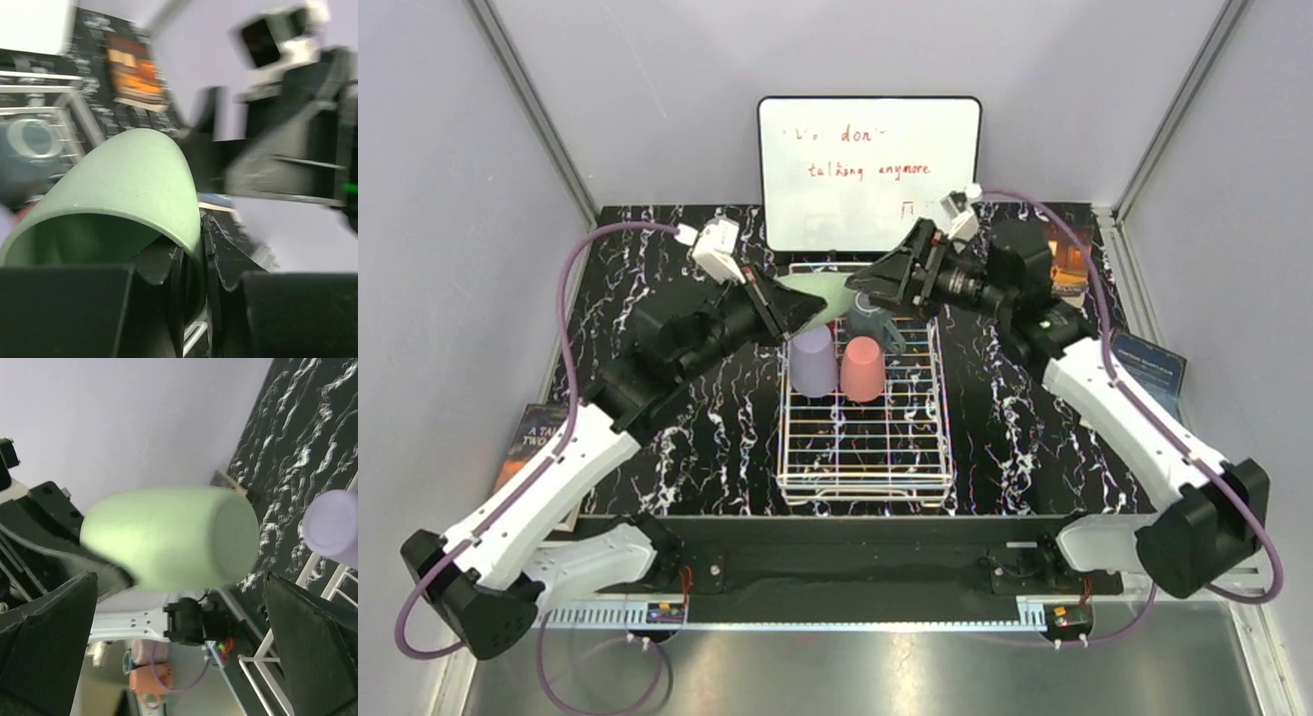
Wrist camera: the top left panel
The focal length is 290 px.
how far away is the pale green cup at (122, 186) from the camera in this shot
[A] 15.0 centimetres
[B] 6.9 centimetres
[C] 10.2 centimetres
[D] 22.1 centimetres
C
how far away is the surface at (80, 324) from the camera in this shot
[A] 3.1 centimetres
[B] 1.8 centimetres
A
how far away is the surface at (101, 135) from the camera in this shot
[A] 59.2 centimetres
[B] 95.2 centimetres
A
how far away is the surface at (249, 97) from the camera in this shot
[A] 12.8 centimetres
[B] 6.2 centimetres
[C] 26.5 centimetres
C
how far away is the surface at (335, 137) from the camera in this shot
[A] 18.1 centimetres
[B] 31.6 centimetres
A
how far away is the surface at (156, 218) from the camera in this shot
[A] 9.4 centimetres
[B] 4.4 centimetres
A
